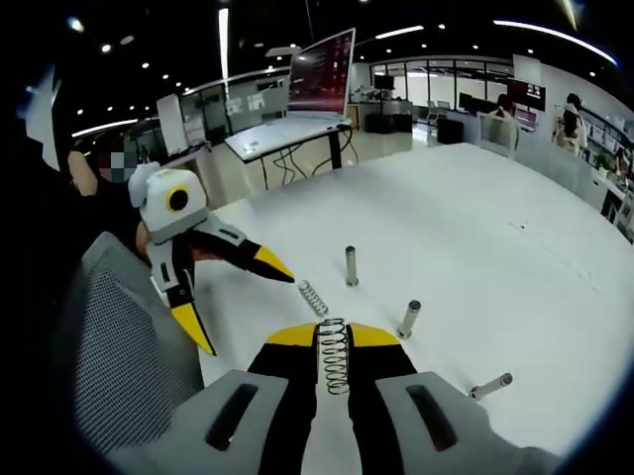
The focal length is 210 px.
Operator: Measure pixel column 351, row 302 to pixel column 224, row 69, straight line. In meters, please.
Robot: The distance is about 5.79 meters.
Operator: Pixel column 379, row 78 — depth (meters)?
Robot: Estimated at 3.52 meters.
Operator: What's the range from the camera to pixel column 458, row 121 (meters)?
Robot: Approximately 3.14 meters.
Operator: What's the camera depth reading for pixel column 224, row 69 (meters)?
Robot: 3.52 meters.
